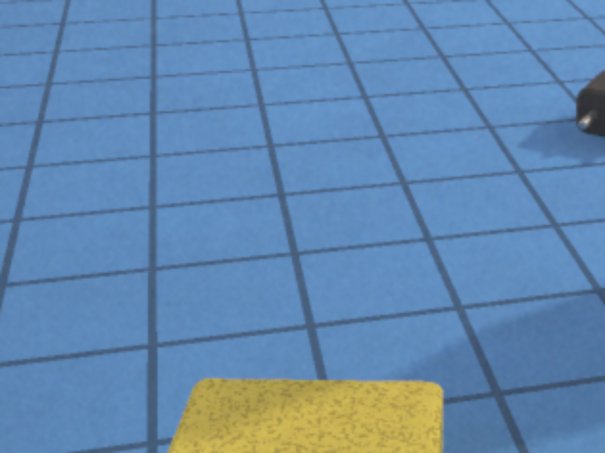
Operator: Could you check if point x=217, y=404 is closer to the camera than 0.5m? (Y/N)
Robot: Y.
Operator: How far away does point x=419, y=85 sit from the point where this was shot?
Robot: I'd estimate 0.641m.
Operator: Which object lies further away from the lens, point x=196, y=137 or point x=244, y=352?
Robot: Point x=196, y=137, it's more distant.
